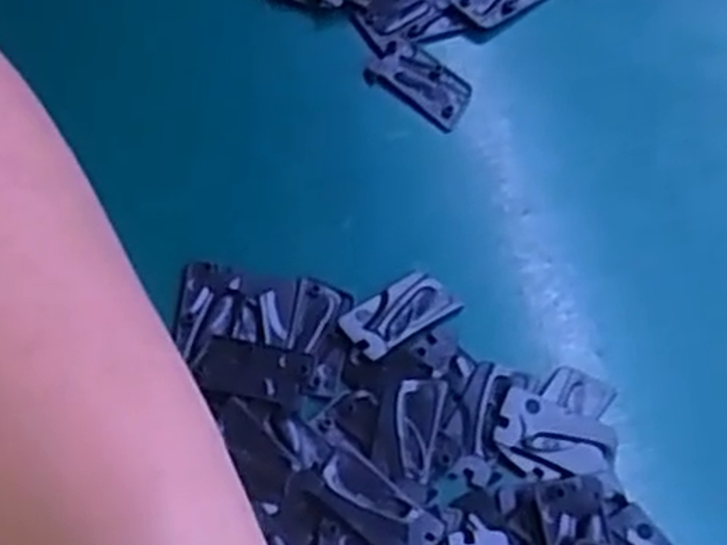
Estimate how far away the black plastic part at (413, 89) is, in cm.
32.8
